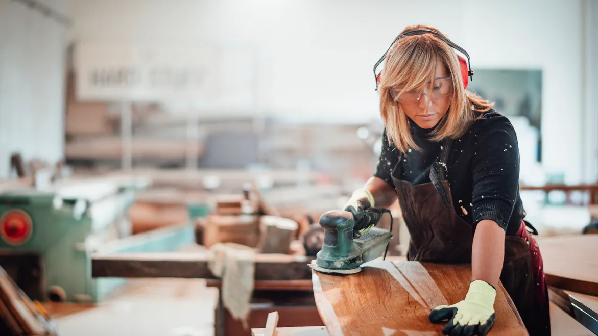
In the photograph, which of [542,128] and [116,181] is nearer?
[116,181]

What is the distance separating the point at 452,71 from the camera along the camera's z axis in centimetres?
150

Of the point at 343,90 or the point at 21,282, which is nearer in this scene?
the point at 21,282

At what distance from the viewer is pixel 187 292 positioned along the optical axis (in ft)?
15.5

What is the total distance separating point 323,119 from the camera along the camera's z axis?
7.70 m

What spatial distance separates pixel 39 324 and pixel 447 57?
3.33 metres

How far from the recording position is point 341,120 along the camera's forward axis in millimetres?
7702

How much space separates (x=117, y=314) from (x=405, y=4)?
6.28m

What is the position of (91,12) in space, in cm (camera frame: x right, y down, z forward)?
(-319, -239, 757)

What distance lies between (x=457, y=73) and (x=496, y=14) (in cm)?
723

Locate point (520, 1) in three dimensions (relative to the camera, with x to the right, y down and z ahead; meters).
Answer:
(3.55, -2.67, 7.91)

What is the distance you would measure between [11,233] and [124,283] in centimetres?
124

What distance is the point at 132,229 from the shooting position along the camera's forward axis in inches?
241

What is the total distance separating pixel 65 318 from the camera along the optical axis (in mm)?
3807

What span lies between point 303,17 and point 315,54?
24.8 inches

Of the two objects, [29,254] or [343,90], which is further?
[343,90]

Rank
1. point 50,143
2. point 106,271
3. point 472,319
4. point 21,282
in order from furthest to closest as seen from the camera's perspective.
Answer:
point 50,143, point 21,282, point 106,271, point 472,319

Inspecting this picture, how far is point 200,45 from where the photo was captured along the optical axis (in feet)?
24.8

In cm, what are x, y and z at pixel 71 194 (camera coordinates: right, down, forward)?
(-190, 22, 411)

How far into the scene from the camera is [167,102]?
7.58 m

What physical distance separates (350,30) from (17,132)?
4892 millimetres

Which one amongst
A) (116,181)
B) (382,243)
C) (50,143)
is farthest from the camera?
(50,143)

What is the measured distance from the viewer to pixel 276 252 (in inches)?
125
